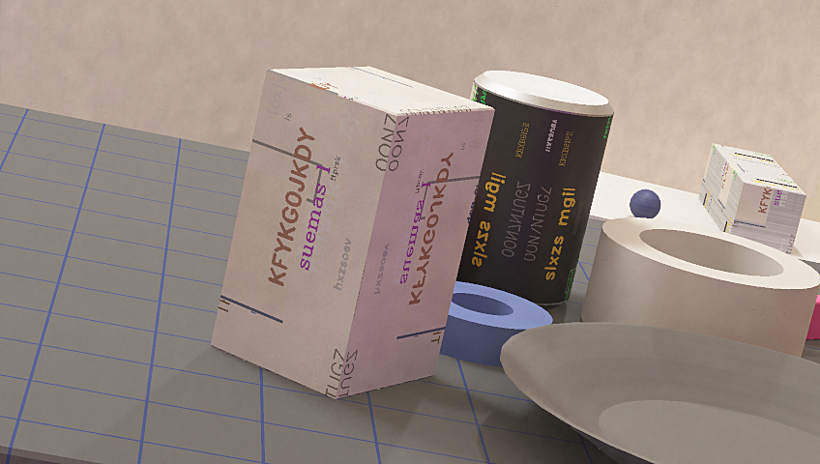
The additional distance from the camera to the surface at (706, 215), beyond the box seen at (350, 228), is 66in.
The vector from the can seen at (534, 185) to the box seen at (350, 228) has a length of 9in.
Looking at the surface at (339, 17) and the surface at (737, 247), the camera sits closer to the surface at (737, 247).
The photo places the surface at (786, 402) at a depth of 42in.
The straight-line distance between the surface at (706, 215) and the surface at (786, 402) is 62in.
